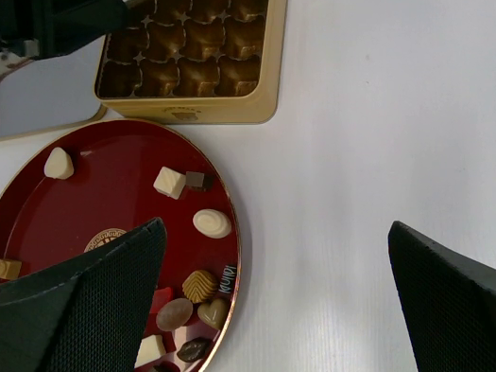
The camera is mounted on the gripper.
> Would the test x > width / 2 evaluate to true for the red plate located at (44, 221)?
no
> Which way does the red plate located at (44, 221) travel if it's shoved inward, toward the photo's middle, right or left?
right
